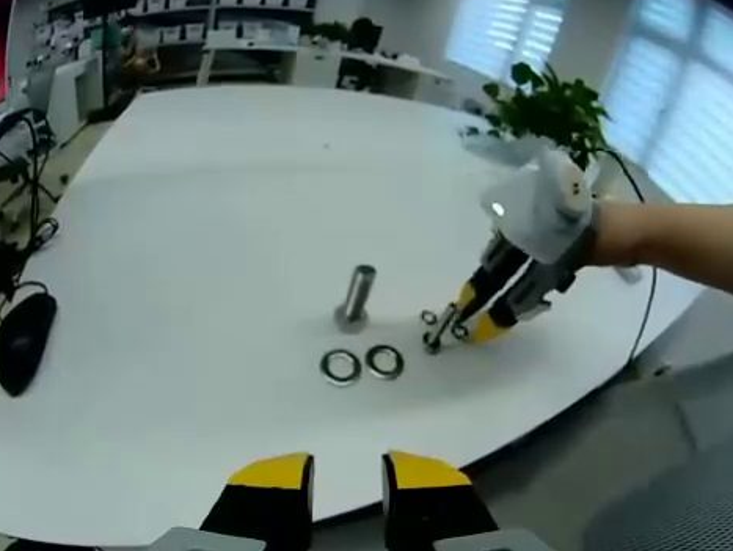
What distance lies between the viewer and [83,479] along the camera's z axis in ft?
0.477

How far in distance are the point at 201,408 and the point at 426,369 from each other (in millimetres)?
204

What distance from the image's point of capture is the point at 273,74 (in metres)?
3.512

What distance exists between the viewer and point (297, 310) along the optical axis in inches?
12.56

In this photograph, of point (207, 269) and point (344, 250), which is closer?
point (207, 269)

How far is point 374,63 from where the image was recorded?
143.14 inches

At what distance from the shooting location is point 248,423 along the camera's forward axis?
22.7 cm

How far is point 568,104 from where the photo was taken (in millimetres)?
763

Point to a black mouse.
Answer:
(22, 336)

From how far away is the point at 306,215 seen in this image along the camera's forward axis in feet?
1.437

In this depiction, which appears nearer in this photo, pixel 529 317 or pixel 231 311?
pixel 529 317

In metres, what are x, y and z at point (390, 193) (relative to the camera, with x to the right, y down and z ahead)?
(0.040, -0.135, 0.541)

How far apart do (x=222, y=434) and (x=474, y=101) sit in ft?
14.073

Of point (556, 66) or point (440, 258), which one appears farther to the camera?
point (556, 66)

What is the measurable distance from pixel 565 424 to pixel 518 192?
10.13 inches

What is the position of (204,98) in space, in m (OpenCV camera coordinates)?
(-0.462, -0.541, 0.804)

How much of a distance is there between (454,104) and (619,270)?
360.5cm

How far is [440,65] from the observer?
3.595 metres

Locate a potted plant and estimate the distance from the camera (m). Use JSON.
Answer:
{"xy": [548, 101], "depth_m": 0.787}
